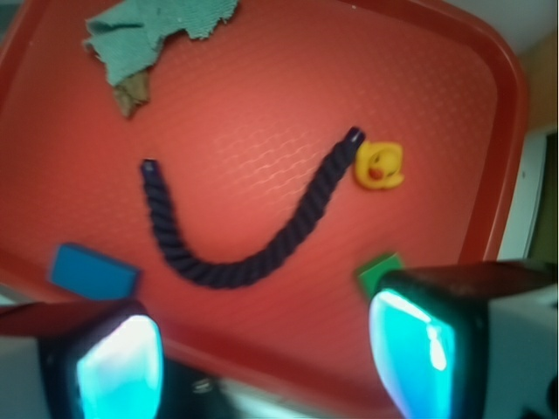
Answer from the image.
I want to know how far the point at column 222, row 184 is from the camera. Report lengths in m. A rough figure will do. Around 0.21 m.
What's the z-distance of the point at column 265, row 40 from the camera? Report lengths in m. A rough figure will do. The depth is 0.21 m.
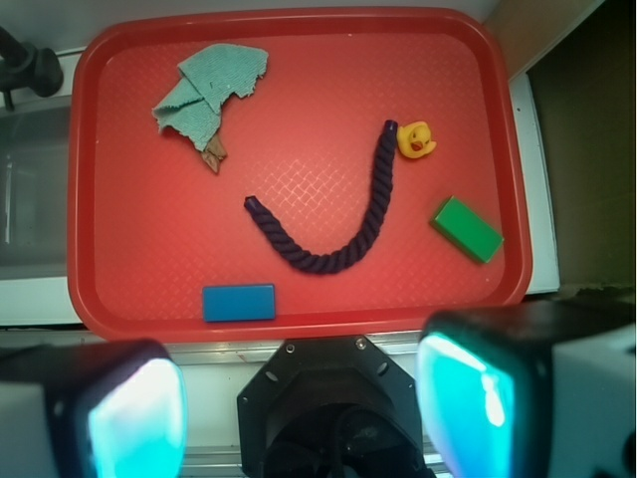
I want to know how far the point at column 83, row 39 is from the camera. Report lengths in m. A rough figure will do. Around 0.32 m.
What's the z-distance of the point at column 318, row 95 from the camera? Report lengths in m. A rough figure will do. The depth is 0.31 m.
